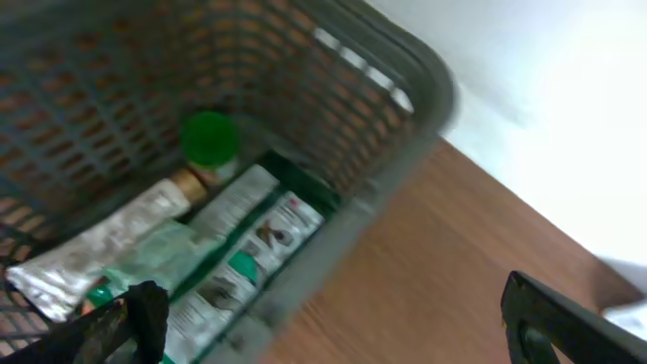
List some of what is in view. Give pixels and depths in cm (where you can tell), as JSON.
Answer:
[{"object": "white-and-green box", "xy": [253, 238], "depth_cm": 41.9}, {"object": "green-capped bottle", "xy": [209, 135], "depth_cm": 40.3}, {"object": "silvery tube", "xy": [101, 243], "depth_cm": 37.2}, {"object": "grey mesh basket", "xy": [404, 62]}]

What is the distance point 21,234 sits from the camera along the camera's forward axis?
13.55 inches

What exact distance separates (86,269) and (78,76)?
0.203 meters

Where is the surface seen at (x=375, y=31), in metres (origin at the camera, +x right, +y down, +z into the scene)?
(0.046, -0.138, 0.299)

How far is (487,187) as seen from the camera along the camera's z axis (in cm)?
60.3

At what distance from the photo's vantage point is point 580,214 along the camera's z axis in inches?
21.73

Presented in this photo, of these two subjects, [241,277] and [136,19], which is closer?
[136,19]

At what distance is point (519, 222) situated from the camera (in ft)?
1.905

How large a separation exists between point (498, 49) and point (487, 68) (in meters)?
0.034

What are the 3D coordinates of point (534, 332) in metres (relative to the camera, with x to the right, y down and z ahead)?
(0.054, 0.038, 0.083)

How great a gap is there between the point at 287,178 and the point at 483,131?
35.6 centimetres

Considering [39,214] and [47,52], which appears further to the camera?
[39,214]

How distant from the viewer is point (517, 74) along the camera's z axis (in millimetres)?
481

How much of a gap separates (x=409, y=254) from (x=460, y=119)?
0.264 metres

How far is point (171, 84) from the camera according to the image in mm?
382

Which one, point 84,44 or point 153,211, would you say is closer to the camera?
point 84,44

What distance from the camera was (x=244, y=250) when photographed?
16.13 inches

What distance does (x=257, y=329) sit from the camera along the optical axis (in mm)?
172
